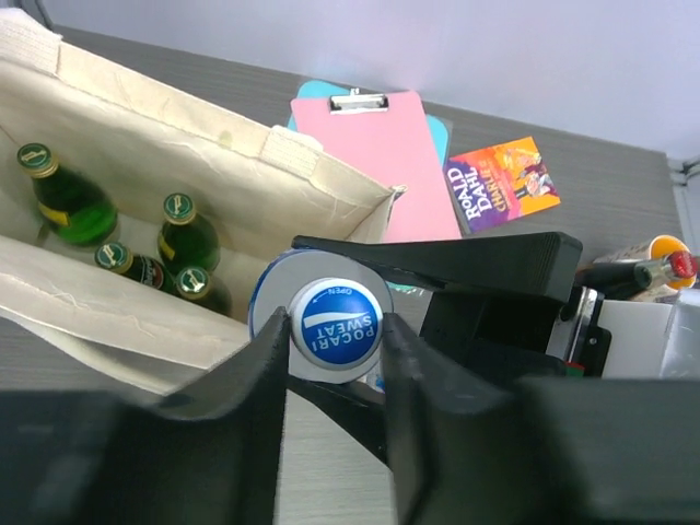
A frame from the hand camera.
1. Distance of the green bottle at (x=77, y=208) from the gripper fingertips, in inches?
15.8
2. Looking down the gripper's axis, how far ahead of the tips is the canvas bag at (x=144, y=139), in inches?
8.1
3. how much to nudge the hand left or right for the canvas bag at (x=144, y=139)
Use inches.
left 6.1
